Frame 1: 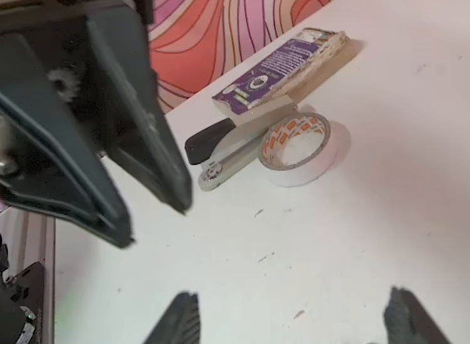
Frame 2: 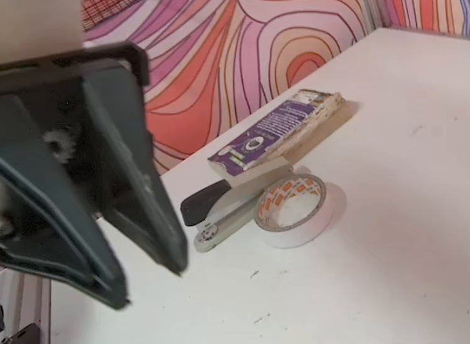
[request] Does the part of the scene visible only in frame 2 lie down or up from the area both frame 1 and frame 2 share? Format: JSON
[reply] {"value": "up"}
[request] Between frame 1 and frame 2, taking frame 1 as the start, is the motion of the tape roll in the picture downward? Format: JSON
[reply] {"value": "yes"}
